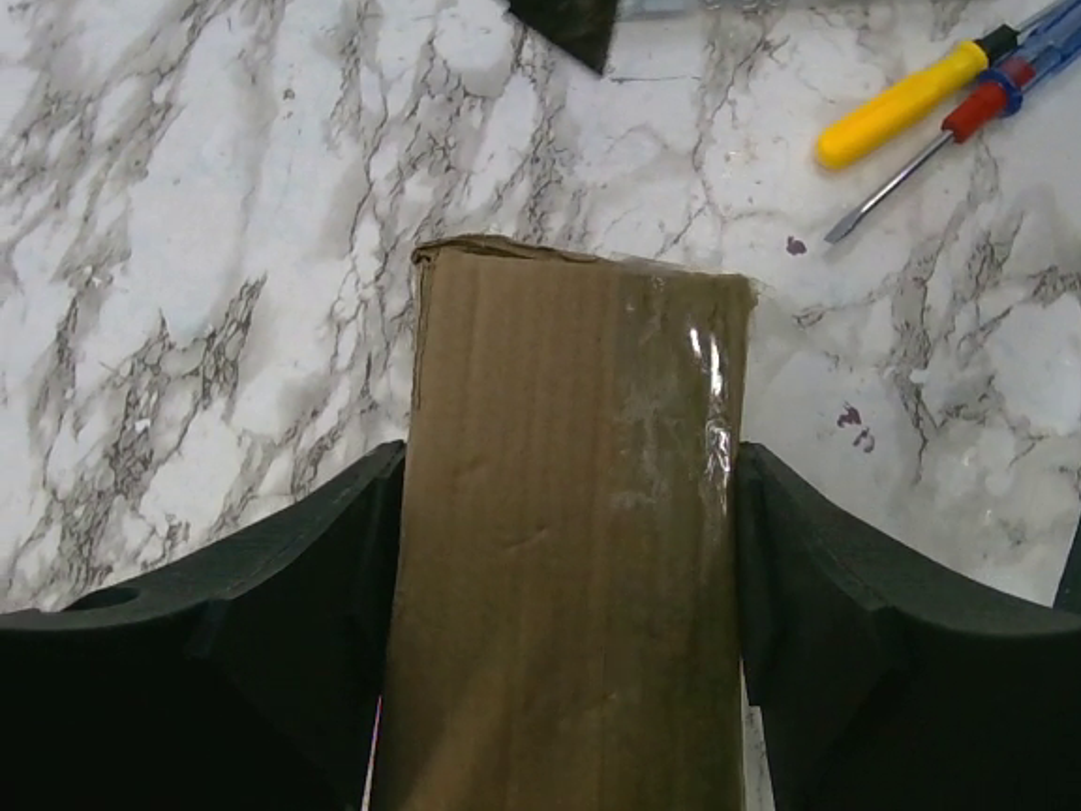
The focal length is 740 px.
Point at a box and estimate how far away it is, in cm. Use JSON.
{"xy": [565, 642], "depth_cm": 12.1}
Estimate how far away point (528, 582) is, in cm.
12.3
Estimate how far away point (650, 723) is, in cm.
12.0
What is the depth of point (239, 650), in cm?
7.3
